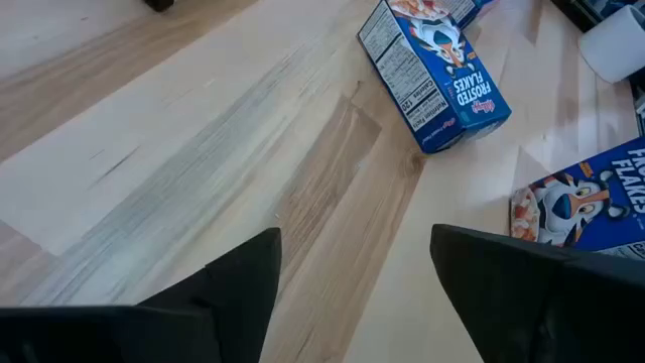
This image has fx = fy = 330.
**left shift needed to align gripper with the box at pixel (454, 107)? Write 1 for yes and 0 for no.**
0

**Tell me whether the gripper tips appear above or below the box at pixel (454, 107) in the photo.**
Below.

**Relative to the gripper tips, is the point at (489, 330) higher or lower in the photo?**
Lower.

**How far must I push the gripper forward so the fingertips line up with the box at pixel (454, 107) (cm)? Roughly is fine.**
14 cm.

